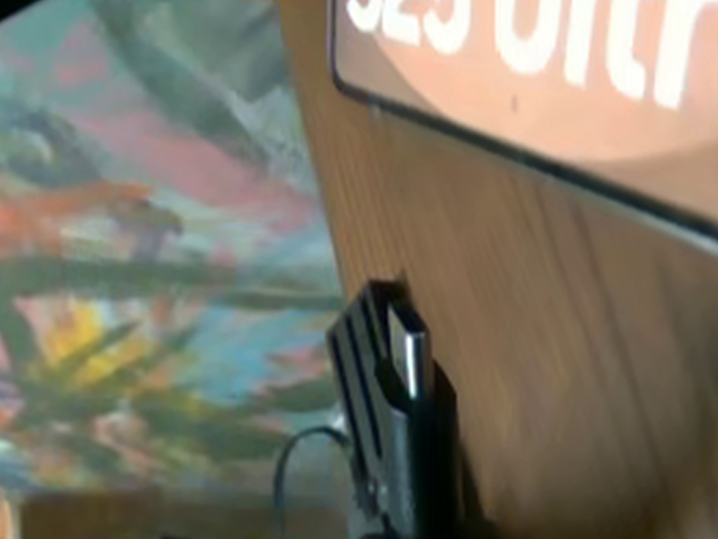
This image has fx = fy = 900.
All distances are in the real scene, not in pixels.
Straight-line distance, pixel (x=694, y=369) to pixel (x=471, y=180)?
175mm
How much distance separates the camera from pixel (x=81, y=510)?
1554mm
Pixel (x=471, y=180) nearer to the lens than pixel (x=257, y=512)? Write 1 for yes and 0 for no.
1
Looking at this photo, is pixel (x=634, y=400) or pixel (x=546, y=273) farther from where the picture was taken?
pixel (x=546, y=273)
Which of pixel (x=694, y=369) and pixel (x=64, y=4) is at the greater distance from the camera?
pixel (x=64, y=4)
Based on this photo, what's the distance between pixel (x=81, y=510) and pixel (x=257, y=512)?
336mm
